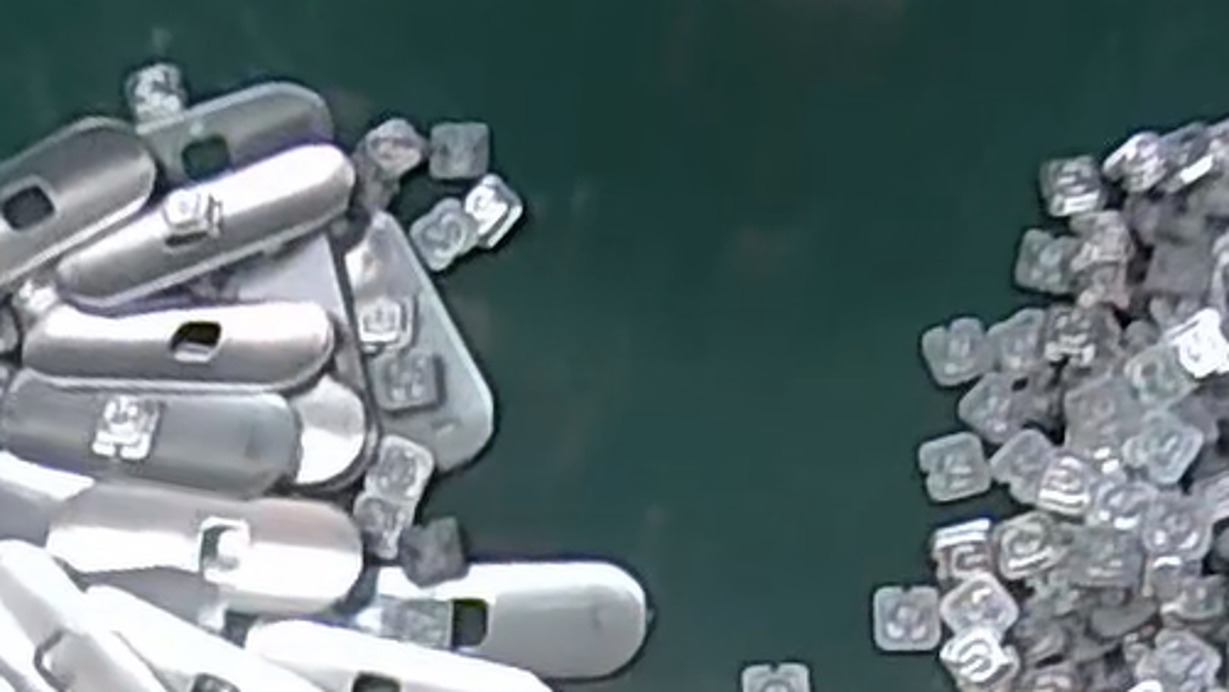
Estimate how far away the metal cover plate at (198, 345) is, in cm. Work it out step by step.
Endpoints: (21, 345), (337, 345)
Actual size ≈ 5.1 cm
Size in the image = 337 - 21 = 316 px
Focal length ≈ 1630 px
Depth = focal length · actual size / size in the image = 1630 · 5.1 / 316 = 26.3 cm
